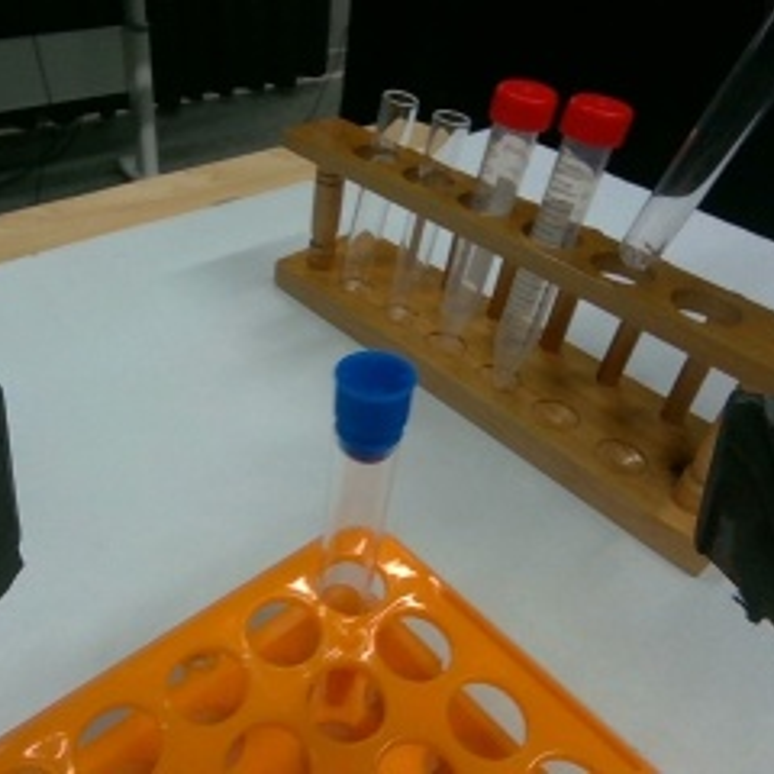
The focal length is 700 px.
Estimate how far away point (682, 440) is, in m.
0.28
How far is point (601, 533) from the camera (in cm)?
26.1
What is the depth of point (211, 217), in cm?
43.8
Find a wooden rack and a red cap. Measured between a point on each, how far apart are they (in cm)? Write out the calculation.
Wooden rack: pixel (614, 436), depth ≈ 27.9 cm
Red cap: pixel (524, 98), depth ≈ 23.7 cm
Difference in the image plane ≈ 12.9 cm
Depth difference = 27.9 − 23.7 = 4.2 cm
Total distance = √(difference in the image plane² + depth difference²) = √(12.9² + 4.2²) = 13.6 cm
